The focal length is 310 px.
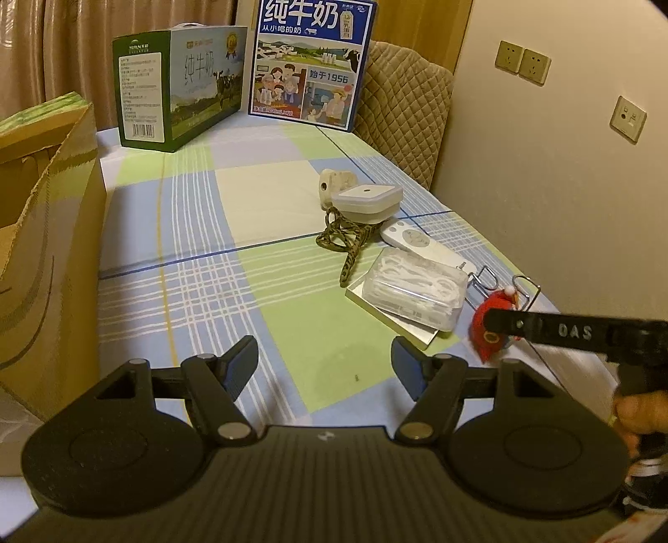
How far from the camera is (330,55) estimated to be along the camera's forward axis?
0.494 metres

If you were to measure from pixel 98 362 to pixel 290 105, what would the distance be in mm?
573

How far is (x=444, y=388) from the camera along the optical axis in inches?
3.01

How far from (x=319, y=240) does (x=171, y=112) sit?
31.7 centimetres

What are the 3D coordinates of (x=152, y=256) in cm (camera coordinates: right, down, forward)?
(-17.0, -0.9, 27.2)

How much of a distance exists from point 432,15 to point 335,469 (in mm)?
977

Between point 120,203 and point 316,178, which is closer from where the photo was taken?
point 120,203

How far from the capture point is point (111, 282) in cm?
23.9

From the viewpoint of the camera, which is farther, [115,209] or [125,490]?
[115,209]

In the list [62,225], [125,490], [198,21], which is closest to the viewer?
[125,490]

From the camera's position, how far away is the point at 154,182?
0.367 meters

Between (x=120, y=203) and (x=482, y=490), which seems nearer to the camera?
(x=482, y=490)

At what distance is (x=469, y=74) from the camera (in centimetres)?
75.5

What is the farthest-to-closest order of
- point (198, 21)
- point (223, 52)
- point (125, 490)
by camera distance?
point (198, 21) > point (223, 52) > point (125, 490)

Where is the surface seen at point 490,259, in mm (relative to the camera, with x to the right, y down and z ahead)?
(205, -7, 352)

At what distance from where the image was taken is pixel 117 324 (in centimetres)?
21.0

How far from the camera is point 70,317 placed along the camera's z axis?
0.477 feet

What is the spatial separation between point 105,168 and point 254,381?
418 mm

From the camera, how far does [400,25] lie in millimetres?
617

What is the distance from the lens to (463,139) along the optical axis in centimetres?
86.0

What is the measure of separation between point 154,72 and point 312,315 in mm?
415

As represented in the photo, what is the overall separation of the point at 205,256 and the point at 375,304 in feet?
0.541

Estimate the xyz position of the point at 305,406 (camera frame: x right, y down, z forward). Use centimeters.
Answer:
(-1.4, 9.5, 19.5)
